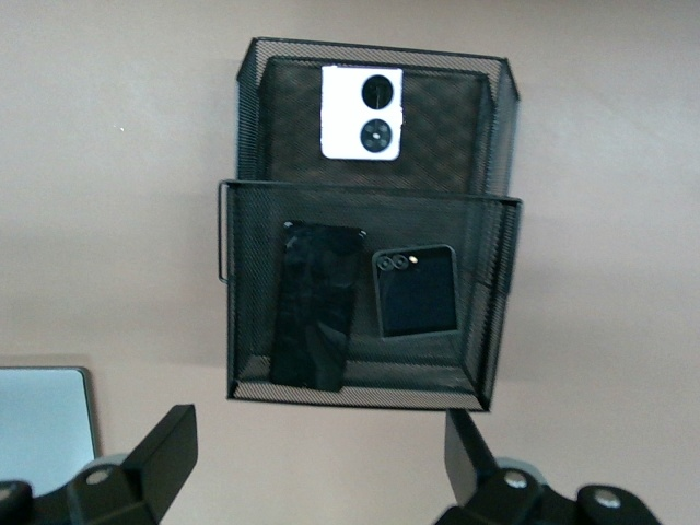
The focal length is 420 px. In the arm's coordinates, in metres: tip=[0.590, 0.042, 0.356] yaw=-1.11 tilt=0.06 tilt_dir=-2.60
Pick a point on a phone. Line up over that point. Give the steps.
Phone: at (322, 254)
Where the gripper would land: (337, 288)
Gap right in the image ≈ -0.014 m
Gap up in the image ≈ 0.030 m
Image right, in the arm's axes = (cos(yaw), sin(yaw)) = (cos(-1.11), sin(-1.11)) = (0.445, -0.896)
Image up, in the arm's axes = (-sin(yaw), cos(yaw)) = (0.896, 0.445)
Move = gap right × image right + gap up × image up = -0.014 × (0.445, -0.896) + 0.030 × (0.896, 0.445) = (0.021, 0.026) m
Target = tip + move = (0.590, 0.042) + (0.021, 0.026) = (0.611, 0.068) m
Distance to move = √(0.021² + 0.026²) = 0.033 m
Lined up before moving (within 0.02 m)? 0.033 ≥ 0.02, so no
